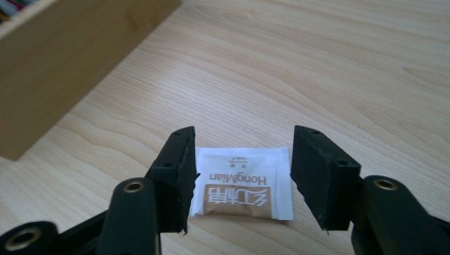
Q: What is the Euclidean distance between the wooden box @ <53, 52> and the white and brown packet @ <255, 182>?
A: 7.2 inches.
